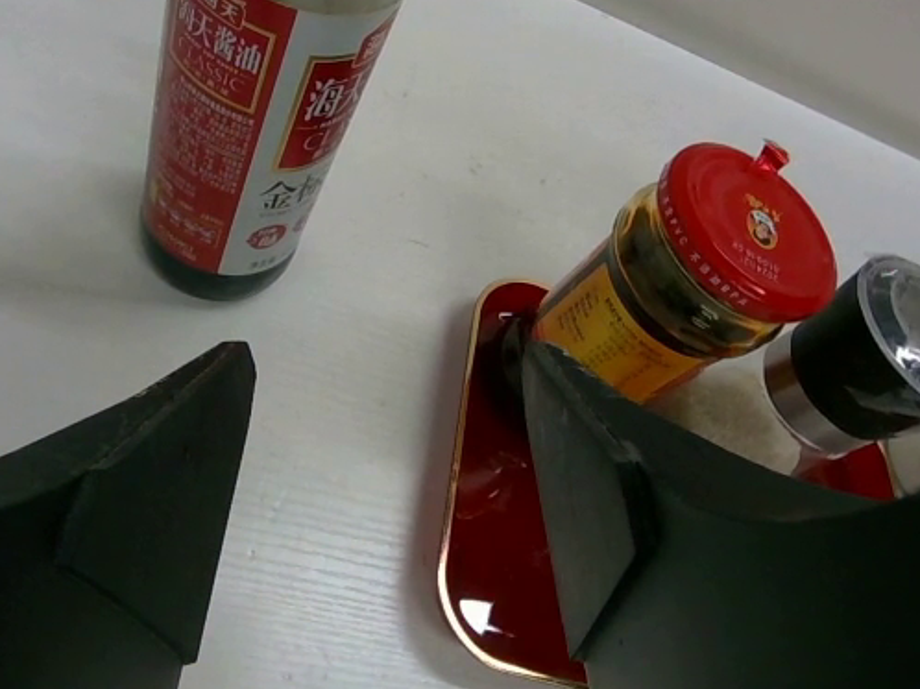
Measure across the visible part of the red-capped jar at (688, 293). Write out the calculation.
Physical size: about 6.1 cm
Opposite edges: (632, 200), (728, 358)
Size in the image = sqrt((728 - 632)^2 + (358 - 200)^2) = 185 px
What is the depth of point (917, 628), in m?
0.039
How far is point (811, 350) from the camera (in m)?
0.251
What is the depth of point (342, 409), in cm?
29.4
